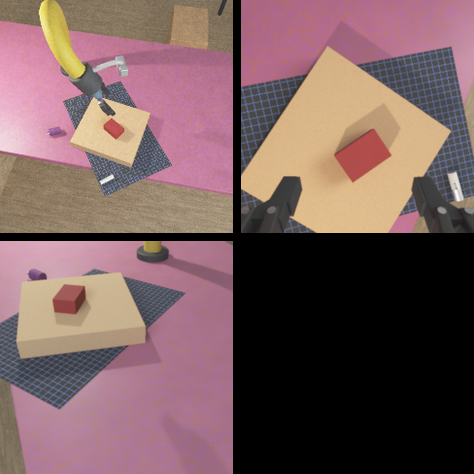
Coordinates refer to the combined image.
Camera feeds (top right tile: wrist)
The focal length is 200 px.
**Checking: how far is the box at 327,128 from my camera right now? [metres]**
0.283 m, roughly.

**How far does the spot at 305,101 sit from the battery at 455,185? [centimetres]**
Just about 27.9 cm.

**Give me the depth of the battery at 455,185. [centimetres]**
31.8 cm from the camera.

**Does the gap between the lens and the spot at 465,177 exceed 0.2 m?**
yes

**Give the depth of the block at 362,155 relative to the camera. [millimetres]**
The block at 362,155 sits about 256 mm away.

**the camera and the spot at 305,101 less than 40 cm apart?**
yes

